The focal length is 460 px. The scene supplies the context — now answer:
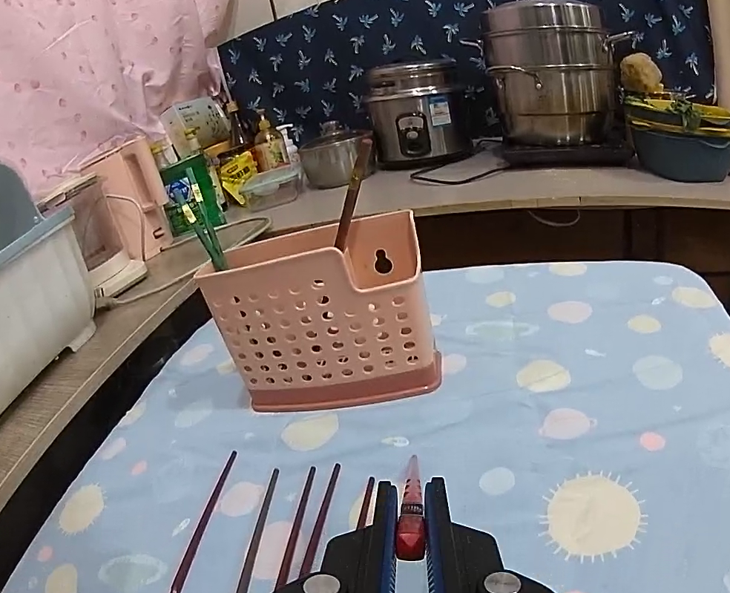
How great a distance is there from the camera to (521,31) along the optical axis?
77.3 cm

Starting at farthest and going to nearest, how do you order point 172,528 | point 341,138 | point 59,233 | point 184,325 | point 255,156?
1. point 255,156
2. point 341,138
3. point 184,325
4. point 59,233
5. point 172,528

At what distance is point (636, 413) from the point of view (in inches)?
11.58

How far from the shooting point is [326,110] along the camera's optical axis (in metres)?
1.35

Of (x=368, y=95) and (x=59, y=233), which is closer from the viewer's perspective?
(x=59, y=233)

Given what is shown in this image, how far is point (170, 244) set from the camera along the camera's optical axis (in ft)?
3.00

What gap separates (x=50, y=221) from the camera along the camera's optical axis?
487mm

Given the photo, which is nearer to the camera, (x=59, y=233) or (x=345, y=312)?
(x=345, y=312)

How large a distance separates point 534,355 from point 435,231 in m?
0.52

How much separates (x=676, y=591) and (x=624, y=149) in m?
0.88

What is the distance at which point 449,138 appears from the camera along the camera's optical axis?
3.376 ft

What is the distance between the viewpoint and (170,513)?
0.33 meters

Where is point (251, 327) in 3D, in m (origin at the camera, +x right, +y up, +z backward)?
(-0.097, -0.024, -0.384)

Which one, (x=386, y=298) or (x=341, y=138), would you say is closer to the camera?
(x=386, y=298)

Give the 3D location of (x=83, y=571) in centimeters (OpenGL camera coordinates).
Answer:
(-25.2, -21.6, -28.8)

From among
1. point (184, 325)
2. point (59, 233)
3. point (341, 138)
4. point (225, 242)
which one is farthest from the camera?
point (341, 138)

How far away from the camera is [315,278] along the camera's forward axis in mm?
351

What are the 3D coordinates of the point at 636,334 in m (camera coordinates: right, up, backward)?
(0.255, -0.027, -0.381)

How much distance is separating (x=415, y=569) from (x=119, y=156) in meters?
0.88

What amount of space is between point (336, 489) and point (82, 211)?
0.68m

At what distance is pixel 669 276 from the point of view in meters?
0.47

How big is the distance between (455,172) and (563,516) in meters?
0.83

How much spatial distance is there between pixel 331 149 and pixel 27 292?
0.74 m
